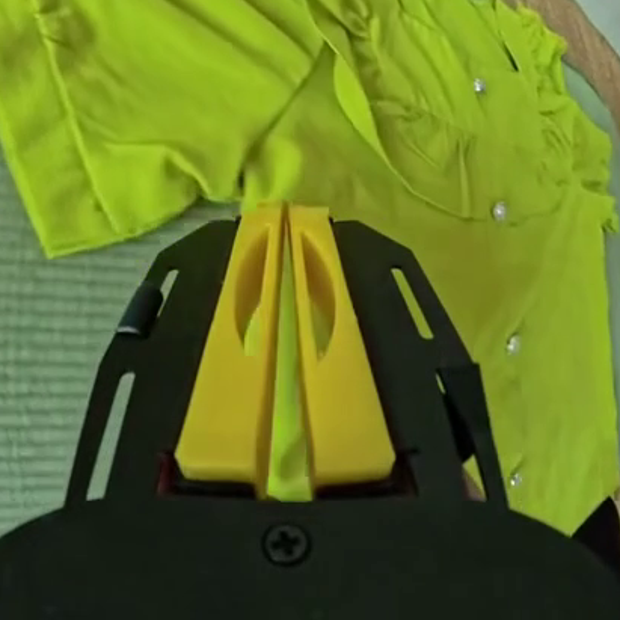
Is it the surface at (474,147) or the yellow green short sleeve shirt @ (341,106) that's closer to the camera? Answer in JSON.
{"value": "yellow green short sleeve shirt @ (341,106)"}
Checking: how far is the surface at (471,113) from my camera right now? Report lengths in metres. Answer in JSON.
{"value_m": 0.355}
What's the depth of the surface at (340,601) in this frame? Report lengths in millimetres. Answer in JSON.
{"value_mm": 49}
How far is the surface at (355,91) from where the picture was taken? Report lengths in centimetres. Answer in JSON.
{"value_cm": 25.3}
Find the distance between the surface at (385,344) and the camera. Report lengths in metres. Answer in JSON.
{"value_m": 0.086}
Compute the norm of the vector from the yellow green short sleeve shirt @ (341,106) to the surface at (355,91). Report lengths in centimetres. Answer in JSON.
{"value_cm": 1.4}
